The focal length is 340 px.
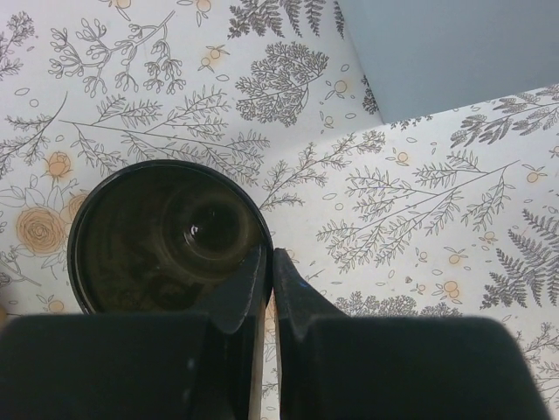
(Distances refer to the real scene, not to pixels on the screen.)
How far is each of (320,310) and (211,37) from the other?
0.759 ft

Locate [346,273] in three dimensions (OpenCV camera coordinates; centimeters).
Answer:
(6.1, 5.0, 28.3)

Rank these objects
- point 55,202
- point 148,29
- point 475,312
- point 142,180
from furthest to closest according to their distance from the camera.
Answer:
point 475,312 → point 55,202 → point 148,29 → point 142,180

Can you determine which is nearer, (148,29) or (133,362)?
(133,362)

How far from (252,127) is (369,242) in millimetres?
131

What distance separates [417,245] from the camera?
0.280 meters

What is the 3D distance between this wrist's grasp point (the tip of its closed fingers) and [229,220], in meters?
0.072

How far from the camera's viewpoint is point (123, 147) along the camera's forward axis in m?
0.261

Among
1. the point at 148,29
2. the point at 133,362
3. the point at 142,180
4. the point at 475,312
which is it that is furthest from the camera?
the point at 475,312

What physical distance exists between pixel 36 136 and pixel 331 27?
236mm

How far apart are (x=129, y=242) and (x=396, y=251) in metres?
0.204

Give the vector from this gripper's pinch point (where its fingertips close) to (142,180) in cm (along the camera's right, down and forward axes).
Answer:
(-6.5, -3.4, 2.4)

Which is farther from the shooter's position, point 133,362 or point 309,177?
point 309,177

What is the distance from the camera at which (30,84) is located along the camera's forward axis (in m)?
0.252

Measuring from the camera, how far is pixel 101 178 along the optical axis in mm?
265

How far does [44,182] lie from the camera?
26.5cm

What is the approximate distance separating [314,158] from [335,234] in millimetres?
63

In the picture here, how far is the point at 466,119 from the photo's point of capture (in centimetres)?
26.1

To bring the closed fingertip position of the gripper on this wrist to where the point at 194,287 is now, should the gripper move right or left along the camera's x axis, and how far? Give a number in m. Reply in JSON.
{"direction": "left", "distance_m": 0.043}

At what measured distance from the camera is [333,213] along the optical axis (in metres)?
0.274

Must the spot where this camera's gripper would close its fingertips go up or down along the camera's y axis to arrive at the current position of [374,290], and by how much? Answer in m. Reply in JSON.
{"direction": "down", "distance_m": 0.046}

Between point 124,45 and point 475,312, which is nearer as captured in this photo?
point 124,45

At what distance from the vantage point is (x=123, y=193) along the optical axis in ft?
0.564

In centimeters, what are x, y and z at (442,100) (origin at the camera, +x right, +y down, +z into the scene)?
(8.6, -5.7, 17.1)

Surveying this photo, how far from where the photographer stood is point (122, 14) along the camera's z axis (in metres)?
0.244

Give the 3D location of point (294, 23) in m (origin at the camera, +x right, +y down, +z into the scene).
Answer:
(0.016, -0.137, 0.247)

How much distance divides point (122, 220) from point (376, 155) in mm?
188
